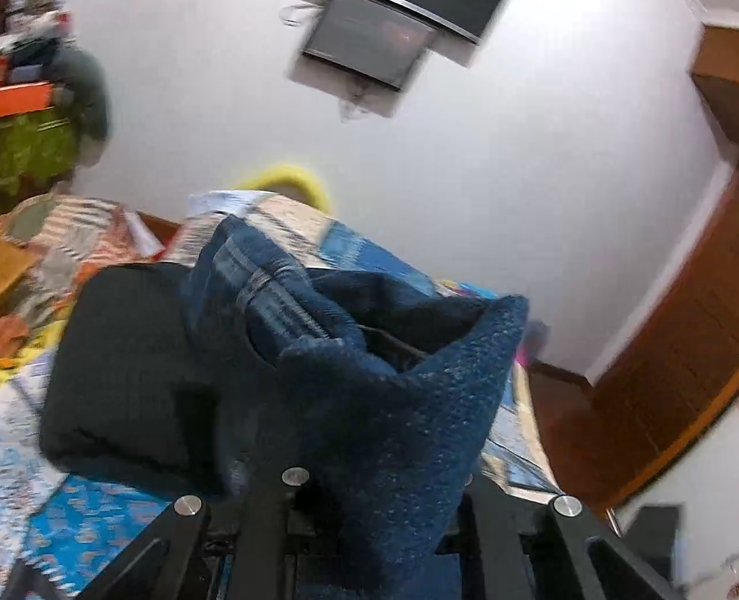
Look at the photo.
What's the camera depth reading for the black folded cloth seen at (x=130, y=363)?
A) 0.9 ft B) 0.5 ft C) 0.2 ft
A
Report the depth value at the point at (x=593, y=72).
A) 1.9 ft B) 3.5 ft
B
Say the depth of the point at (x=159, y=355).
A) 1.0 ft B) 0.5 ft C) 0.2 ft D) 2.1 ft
A
